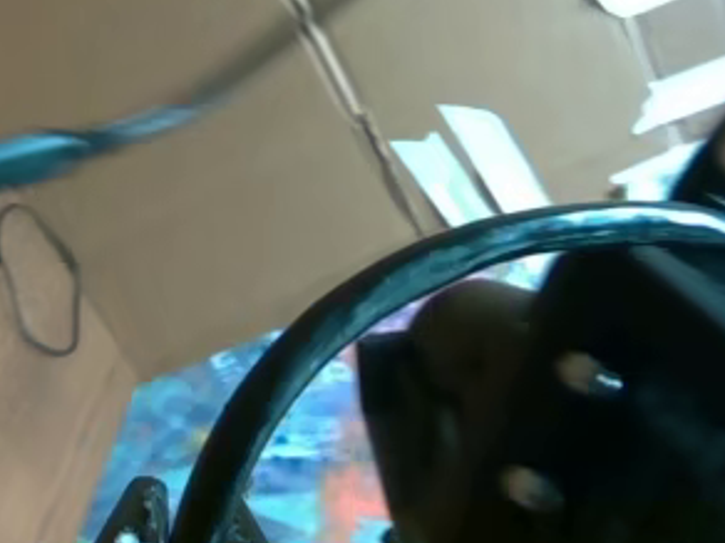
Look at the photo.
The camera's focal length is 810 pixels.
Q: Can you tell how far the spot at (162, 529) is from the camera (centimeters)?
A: About 8.1 centimeters.
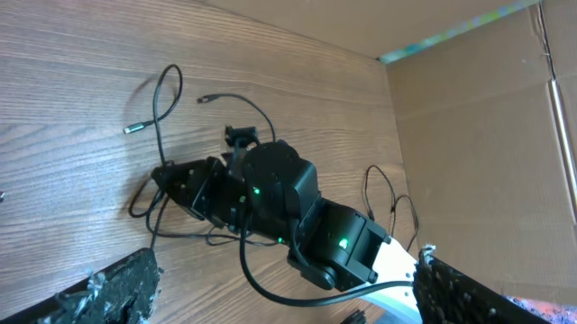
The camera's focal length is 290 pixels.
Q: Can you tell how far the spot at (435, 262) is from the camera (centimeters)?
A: About 8.4 centimeters.
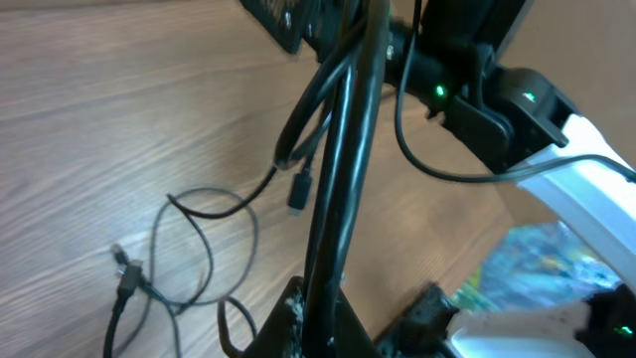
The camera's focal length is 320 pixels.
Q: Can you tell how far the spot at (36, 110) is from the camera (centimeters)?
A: About 45.1 centimeters.
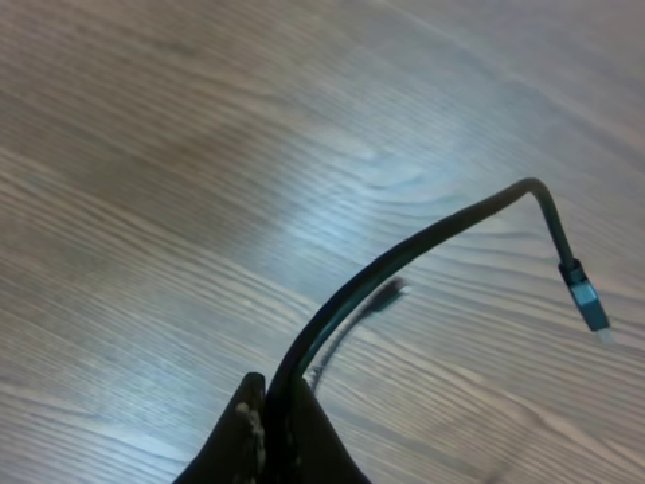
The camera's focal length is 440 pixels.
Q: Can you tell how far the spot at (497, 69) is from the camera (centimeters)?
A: About 32.6 centimeters.
